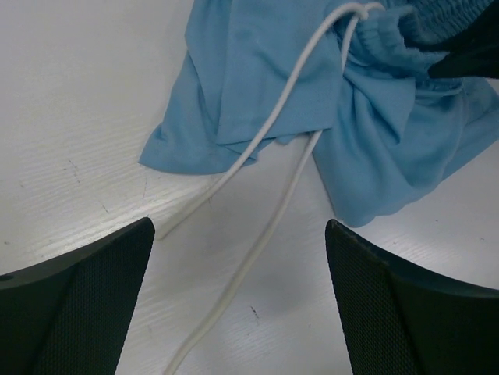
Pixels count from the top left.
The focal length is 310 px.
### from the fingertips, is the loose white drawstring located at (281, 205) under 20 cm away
yes

